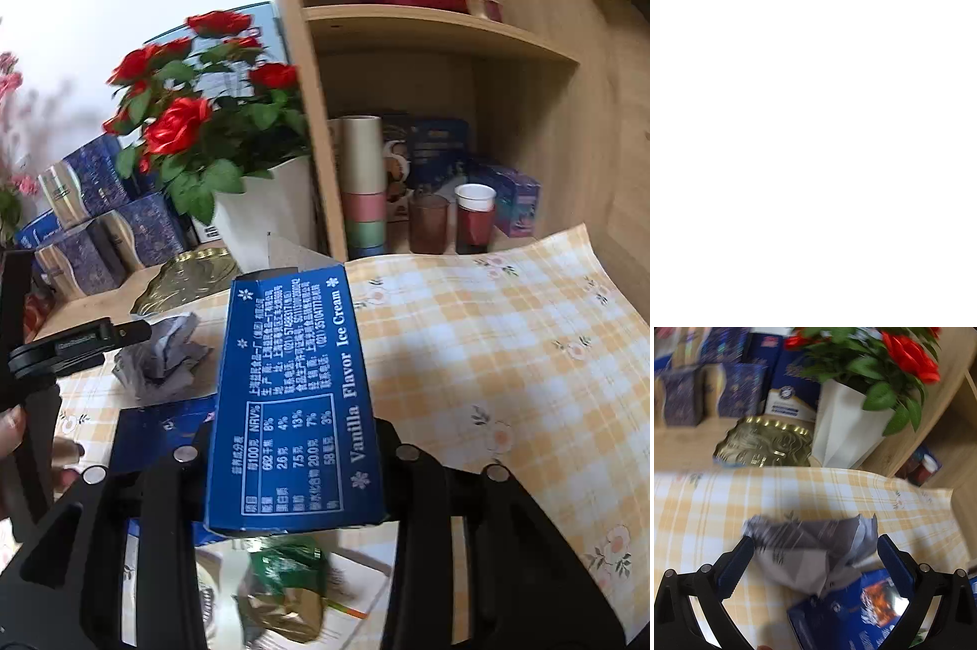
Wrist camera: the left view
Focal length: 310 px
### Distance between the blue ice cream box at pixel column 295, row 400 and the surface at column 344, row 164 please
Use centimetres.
36.1 cm

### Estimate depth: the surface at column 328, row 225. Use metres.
0.380 m

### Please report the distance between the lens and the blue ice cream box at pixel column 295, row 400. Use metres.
0.086 m

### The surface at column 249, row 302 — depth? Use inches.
4.5 in

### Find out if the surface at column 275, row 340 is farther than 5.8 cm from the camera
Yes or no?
yes

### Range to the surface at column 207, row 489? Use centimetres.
6.7 cm

